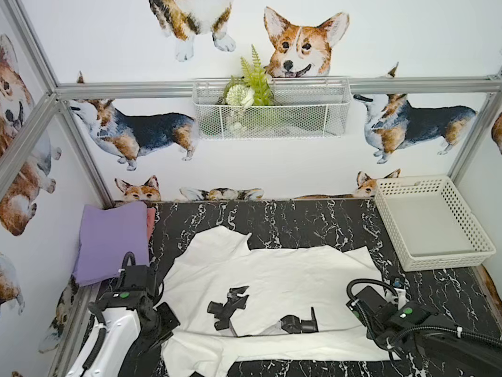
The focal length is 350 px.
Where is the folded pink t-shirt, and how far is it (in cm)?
(151, 212), 118.2 cm
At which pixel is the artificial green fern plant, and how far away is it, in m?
(248, 101), 0.827 m
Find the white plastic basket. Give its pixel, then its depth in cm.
(418, 209), 122.8 cm
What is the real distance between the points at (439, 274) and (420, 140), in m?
0.420
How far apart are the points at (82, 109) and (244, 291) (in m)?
0.690
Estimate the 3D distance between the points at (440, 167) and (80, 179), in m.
1.180
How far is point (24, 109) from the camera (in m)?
0.838
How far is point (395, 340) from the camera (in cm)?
60.3
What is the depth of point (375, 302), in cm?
67.9
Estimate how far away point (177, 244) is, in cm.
112.6
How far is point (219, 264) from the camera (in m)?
1.073
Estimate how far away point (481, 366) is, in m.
0.504
